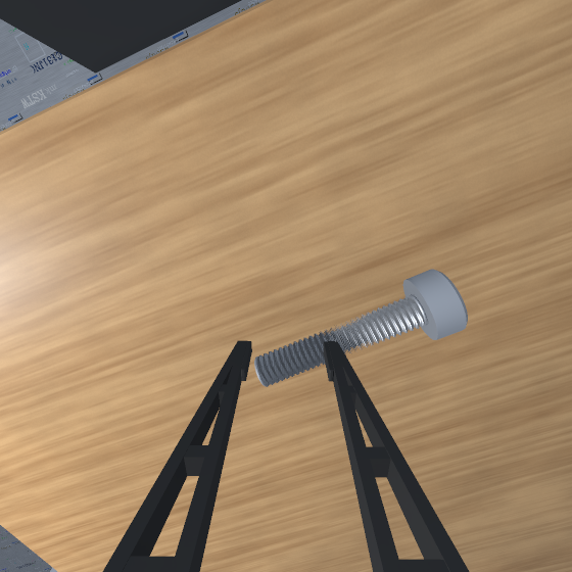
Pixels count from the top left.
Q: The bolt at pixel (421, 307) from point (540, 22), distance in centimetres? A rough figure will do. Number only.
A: 15
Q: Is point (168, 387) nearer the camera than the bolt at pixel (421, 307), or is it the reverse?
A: bolt at pixel (421, 307)
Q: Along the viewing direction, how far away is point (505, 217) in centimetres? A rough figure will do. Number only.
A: 17
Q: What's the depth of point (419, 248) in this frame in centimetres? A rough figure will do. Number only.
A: 17
